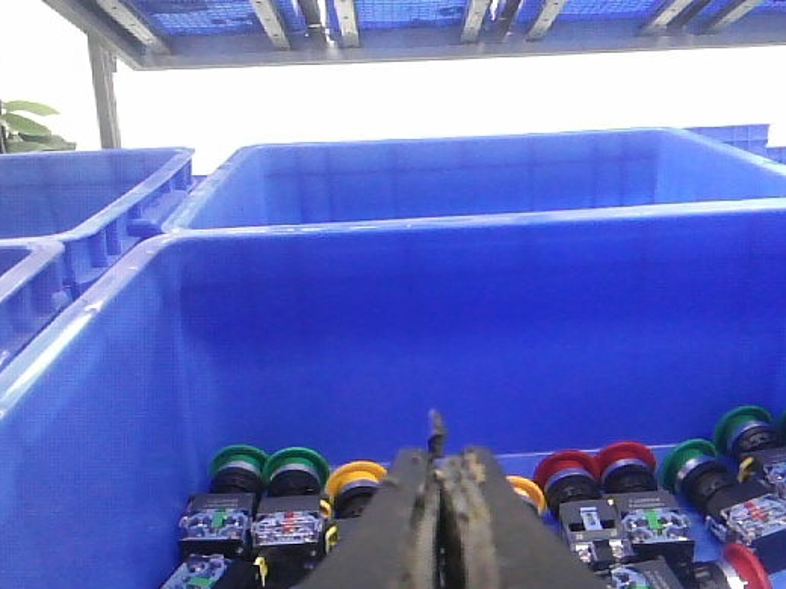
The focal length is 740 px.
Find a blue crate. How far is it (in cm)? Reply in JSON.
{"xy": [439, 177], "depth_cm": 73.5}
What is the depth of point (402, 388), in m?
0.455
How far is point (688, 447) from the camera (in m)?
0.429
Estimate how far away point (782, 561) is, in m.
0.380
